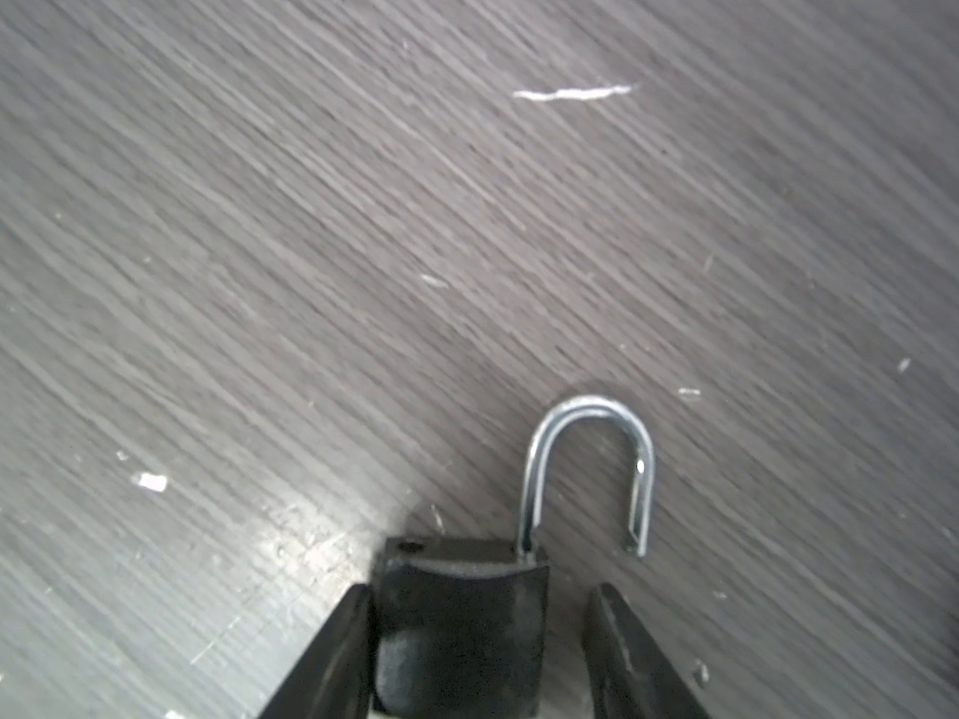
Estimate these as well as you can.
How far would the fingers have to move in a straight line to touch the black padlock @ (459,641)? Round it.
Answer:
1 cm
